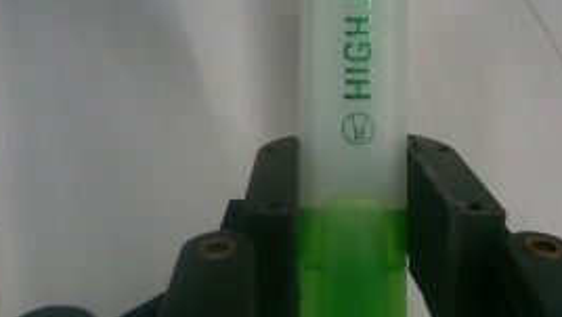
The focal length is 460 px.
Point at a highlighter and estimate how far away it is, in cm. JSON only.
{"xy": [353, 261], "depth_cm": 8.0}
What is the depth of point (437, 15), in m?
0.164
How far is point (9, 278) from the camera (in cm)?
14.0
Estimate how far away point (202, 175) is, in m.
0.148
